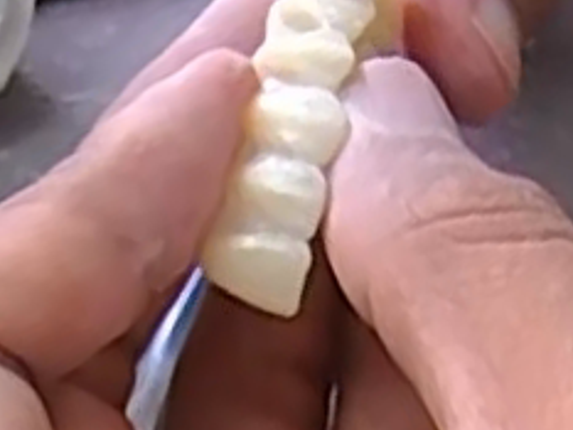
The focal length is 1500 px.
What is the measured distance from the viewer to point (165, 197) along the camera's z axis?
133mm

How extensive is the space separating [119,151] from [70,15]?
0.13 metres

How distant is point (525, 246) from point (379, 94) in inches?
1.07

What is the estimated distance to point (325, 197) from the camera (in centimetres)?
13.6

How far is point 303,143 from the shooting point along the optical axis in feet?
0.45

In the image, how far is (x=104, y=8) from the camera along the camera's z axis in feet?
0.84

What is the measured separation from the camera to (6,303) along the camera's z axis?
0.411 feet

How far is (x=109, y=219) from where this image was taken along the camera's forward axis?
0.427ft

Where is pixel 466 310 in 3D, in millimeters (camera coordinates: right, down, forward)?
(14, 8, 120)

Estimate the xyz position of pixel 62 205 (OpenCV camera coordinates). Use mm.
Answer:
(-19, -1, 129)

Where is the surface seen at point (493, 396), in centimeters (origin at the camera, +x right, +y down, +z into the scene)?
(1.6, 1.4, 11.5)

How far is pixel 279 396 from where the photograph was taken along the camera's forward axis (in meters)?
0.15

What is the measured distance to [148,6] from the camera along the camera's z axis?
0.26 meters

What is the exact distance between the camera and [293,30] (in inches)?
5.82
